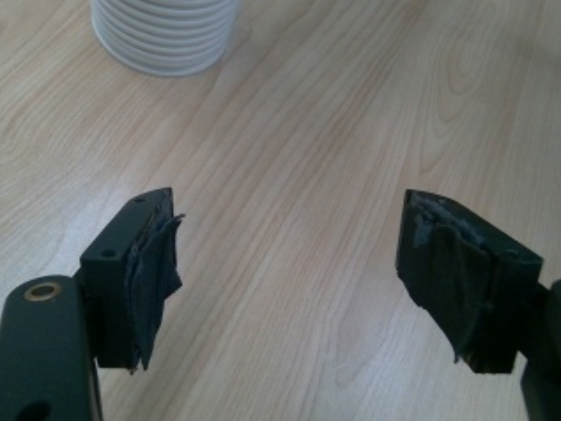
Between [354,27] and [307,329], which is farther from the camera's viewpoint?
[354,27]

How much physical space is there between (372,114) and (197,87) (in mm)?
103

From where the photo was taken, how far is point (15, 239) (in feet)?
0.461

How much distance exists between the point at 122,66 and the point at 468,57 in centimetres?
23.7

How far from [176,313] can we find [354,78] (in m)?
0.173

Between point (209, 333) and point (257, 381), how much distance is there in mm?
26

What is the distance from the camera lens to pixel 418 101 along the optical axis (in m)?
0.248

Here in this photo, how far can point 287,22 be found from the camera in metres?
0.239

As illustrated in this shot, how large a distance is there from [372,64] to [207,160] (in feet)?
0.436

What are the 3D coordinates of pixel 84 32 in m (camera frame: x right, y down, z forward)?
(-0.101, -0.091, 0.188)

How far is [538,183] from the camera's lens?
0.835 feet

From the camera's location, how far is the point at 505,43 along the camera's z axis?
1.010 feet

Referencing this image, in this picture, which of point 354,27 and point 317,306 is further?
point 354,27

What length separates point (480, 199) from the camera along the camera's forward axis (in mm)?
232

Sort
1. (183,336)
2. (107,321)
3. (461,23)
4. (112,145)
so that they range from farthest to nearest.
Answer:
(461,23)
(112,145)
(183,336)
(107,321)

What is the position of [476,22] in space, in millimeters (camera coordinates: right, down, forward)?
(151, -145, 308)

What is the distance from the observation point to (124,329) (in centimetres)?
7.0

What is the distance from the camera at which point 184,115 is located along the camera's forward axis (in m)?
0.188

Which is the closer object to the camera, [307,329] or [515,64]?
[307,329]

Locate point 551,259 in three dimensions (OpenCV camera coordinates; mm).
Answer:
(154, 28, 232)

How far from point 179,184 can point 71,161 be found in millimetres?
47

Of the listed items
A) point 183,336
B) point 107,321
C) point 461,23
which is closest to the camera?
point 107,321

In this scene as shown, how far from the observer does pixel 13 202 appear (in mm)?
146
